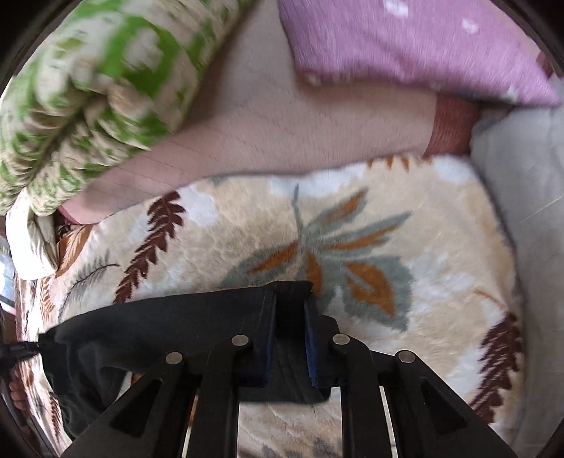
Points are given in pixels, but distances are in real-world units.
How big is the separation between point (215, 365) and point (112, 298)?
0.837 ft

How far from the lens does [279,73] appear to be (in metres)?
0.138

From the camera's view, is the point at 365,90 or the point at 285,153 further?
the point at 285,153

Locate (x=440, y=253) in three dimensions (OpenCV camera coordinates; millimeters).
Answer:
(132, 9, 154)

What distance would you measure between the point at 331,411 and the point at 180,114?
23.7cm

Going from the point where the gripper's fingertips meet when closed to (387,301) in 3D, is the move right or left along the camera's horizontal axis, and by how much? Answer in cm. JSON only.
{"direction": "right", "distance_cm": 7.7}

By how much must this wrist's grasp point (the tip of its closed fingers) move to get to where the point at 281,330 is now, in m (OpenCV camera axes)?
(-0.005, 0.020, 0.002)

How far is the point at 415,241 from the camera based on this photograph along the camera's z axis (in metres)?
0.165

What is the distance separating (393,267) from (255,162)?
6.66 inches

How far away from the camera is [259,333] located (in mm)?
84

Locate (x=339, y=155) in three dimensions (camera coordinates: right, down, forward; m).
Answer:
(0.054, -0.090, 0.208)

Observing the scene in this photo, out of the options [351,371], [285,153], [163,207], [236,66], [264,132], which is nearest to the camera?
[351,371]

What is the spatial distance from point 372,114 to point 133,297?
1.053 feet

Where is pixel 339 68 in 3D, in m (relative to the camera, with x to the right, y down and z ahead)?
(0.038, -0.127, 0.117)

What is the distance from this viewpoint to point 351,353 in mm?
69

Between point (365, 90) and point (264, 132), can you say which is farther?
point (264, 132)

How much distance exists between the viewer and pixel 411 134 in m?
0.177

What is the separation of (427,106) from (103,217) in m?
0.497

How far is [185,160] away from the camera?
8.23 inches

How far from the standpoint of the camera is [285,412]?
0.427 feet

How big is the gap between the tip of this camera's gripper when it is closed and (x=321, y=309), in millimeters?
44

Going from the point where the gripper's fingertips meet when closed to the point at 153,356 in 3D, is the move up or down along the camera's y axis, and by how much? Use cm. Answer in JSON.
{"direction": "down", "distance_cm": 5.9}

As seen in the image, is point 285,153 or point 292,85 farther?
point 285,153

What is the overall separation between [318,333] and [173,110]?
14.5cm

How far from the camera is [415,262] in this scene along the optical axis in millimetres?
158

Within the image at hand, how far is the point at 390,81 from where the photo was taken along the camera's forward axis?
12.3cm

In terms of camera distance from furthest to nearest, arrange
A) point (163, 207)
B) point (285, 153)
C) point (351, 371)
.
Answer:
point (163, 207) > point (285, 153) > point (351, 371)
